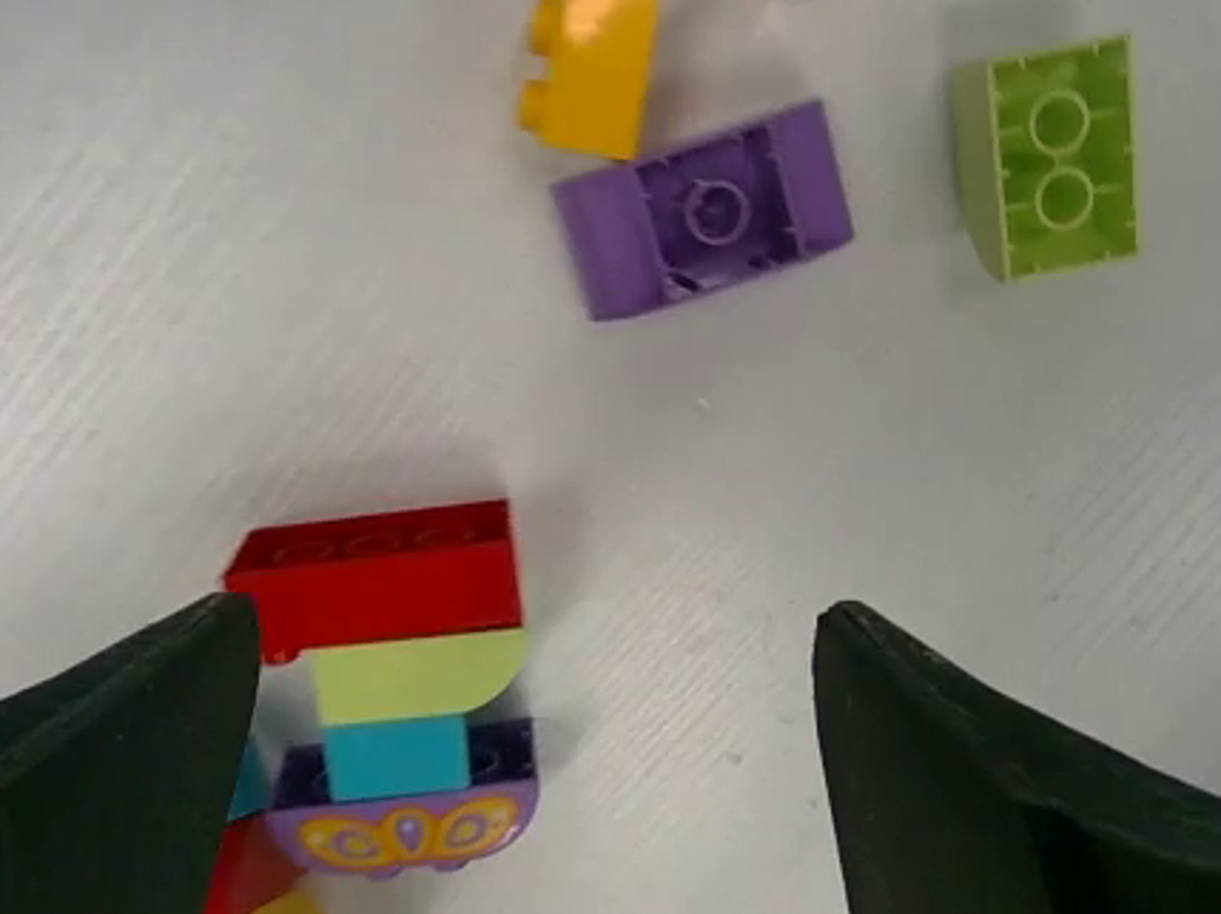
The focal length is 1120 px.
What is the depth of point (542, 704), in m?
0.28
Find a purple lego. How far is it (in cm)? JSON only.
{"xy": [707, 214], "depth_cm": 23.8}
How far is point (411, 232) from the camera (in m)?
0.25
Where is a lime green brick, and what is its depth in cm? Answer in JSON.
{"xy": [1043, 121], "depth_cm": 23.6}
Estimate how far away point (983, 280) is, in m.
0.26
